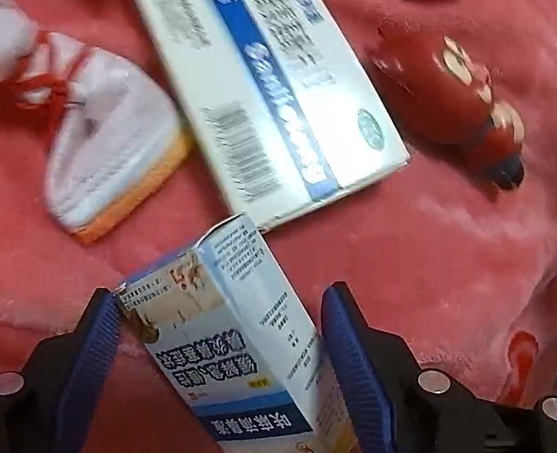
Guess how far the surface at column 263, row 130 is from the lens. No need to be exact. Roughly 12 cm
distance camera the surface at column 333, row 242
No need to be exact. Roughly 14 cm
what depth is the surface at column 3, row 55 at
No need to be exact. Roughly 9 cm
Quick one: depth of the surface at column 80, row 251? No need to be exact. Roughly 11 cm
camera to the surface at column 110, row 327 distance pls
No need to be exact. Roughly 10 cm
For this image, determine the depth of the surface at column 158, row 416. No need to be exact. Roughly 11 cm
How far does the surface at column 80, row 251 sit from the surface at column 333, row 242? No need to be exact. Roughly 8 cm
